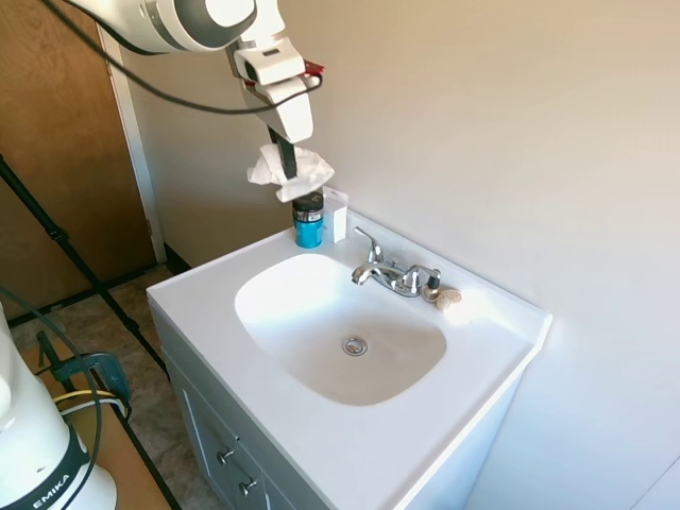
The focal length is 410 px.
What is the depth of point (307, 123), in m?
0.54
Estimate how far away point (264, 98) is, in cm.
58.0
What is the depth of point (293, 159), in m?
0.65
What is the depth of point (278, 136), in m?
0.61
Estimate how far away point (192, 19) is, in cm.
42.1
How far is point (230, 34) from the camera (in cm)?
45.3
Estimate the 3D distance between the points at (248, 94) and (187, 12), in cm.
23.8
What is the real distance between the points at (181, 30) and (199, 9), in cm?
3.1
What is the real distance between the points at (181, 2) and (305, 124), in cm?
18.7
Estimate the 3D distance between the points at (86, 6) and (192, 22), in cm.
13.0
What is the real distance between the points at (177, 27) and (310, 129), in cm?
18.5
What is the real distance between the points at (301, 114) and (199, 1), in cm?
16.3
